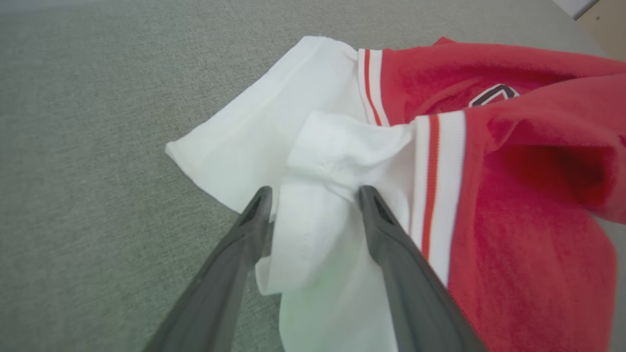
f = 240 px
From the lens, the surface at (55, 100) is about 0.12 m away.
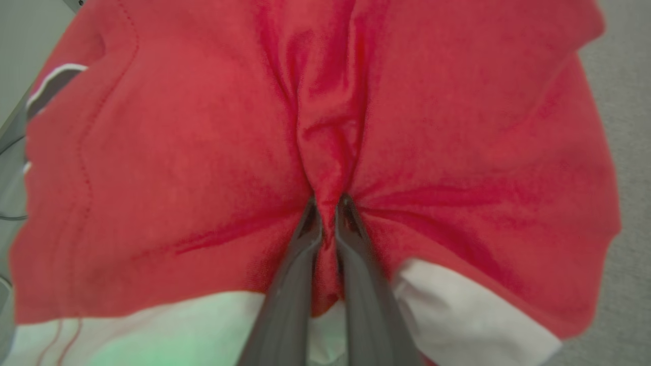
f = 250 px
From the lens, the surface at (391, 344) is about 0.05 m away.
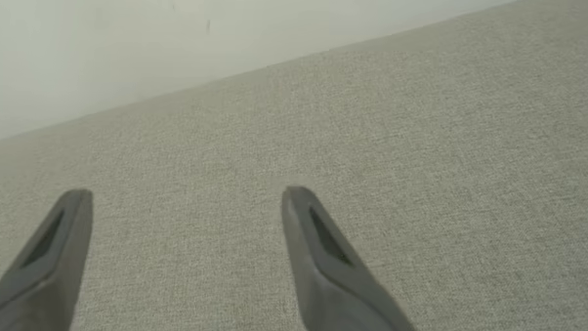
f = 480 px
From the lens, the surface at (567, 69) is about 0.32 m away.
